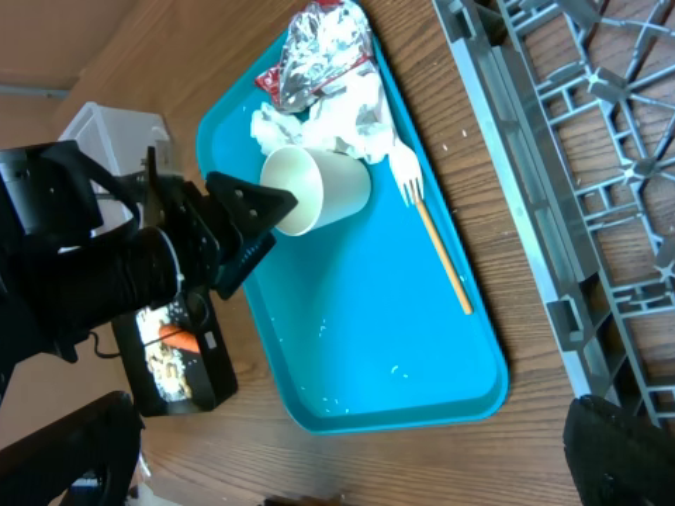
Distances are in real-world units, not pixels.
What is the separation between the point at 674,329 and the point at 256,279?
17.00 inches

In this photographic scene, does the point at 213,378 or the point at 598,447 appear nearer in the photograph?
the point at 598,447

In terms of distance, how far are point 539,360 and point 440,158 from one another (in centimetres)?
18.6

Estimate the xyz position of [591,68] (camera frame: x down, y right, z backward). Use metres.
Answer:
(-0.121, 0.166, -0.290)

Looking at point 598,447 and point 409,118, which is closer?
point 598,447

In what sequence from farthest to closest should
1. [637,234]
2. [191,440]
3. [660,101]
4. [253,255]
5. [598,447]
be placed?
1. [191,440]
2. [253,255]
3. [637,234]
4. [660,101]
5. [598,447]

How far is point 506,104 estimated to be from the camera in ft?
0.909

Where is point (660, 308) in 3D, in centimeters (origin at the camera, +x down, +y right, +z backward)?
(3.6, 21.2, -29.0)

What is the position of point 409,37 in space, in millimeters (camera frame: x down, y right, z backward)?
(-185, 62, -386)

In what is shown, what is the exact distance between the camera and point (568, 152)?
313 millimetres

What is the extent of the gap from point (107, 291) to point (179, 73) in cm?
41.6

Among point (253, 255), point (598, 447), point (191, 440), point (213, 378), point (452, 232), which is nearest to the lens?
point (598, 447)

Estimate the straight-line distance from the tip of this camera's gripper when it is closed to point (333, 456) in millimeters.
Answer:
502

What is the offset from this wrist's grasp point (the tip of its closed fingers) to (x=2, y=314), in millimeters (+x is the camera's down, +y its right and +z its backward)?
(-1, -188, -161)

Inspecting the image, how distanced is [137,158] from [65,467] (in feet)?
1.945

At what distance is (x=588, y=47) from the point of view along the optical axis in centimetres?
29.7

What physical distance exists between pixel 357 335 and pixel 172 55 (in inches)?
17.83

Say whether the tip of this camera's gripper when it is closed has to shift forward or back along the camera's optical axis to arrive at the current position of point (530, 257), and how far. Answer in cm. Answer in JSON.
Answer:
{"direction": "forward", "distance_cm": 15.9}

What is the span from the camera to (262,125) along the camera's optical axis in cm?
48.4

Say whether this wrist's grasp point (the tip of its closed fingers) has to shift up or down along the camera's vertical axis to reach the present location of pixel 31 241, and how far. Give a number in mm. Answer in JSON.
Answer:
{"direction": "up", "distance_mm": 42}

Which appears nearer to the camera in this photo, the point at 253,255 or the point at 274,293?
the point at 253,255

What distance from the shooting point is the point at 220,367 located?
0.645m

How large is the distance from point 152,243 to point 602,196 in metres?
0.314

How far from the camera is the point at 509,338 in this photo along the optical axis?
37.7 cm

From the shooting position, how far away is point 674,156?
276 millimetres

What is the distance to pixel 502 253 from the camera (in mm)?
368

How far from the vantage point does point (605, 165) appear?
0.980ft
